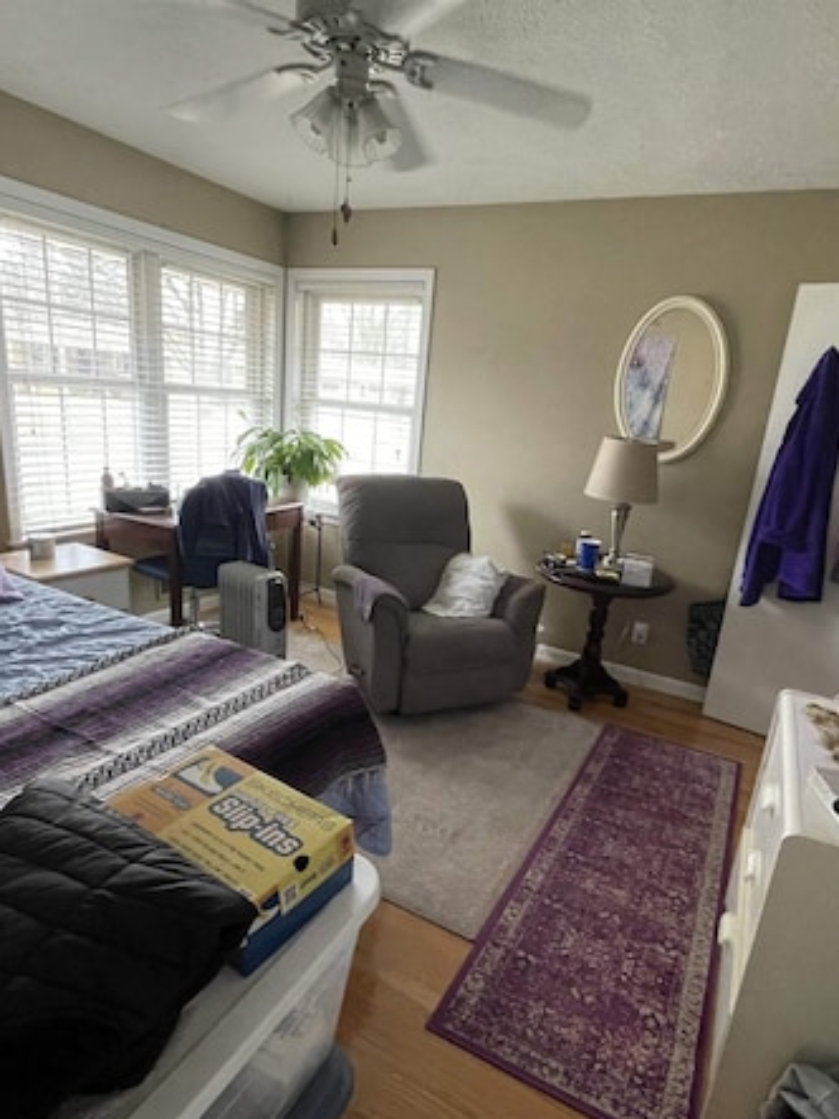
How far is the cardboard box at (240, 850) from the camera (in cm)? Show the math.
Opposite edges: (128, 782), (267, 961)
True span ≈ 26.5 cm
Span in pixels = √((267 − 128)² + (961 − 782)²) = 227 px
Focal length ≈ 640 px
Distance = focal length × true span / span in pixels = 640 × 26.5 / 227 = 74.7 cm
